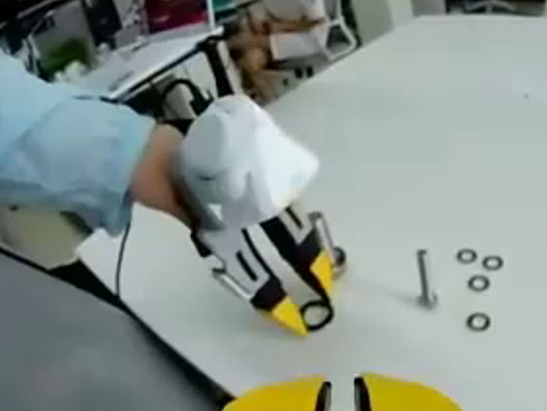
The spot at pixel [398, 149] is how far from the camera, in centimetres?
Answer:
55 centimetres.
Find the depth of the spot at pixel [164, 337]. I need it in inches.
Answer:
16 inches.
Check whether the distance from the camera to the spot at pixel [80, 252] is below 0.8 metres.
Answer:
Yes.
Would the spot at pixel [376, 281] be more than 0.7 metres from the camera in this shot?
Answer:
No.
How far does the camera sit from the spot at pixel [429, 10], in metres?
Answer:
3.54 metres.
